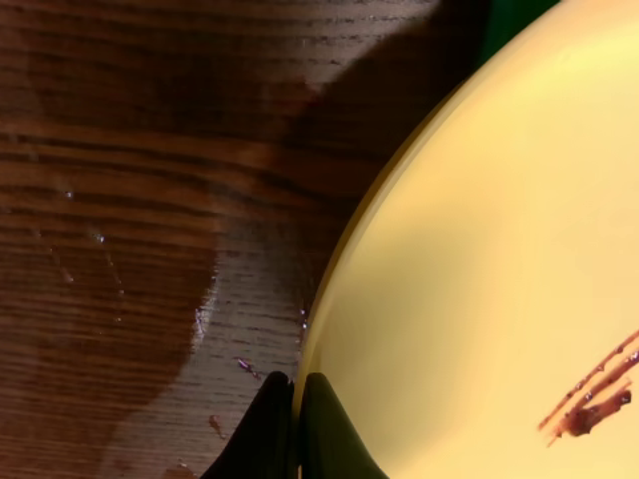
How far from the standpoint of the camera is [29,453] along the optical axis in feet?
0.51

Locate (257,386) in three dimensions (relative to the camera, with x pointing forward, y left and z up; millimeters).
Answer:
(150, 22, -52)

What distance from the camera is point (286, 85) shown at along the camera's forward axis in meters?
0.11

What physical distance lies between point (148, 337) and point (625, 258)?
0.14 m

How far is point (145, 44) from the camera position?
0.11 metres

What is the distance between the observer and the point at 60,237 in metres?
0.12

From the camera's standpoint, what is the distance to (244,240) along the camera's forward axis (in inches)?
5.09

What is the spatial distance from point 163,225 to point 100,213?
1.8cm

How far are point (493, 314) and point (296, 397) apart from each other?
60 millimetres

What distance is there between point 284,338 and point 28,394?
94 mm

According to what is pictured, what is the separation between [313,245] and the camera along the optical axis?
0.13 meters

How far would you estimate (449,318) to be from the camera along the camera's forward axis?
112mm

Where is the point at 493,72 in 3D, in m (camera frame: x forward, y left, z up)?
(0.093, -0.037, 0.035)

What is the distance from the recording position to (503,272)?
4.50 inches

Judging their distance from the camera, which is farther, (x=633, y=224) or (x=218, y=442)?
(x=218, y=442)

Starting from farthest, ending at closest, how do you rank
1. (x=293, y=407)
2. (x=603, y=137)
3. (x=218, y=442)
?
(x=218, y=442), (x=603, y=137), (x=293, y=407)

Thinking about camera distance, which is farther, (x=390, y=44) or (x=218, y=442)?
(x=218, y=442)
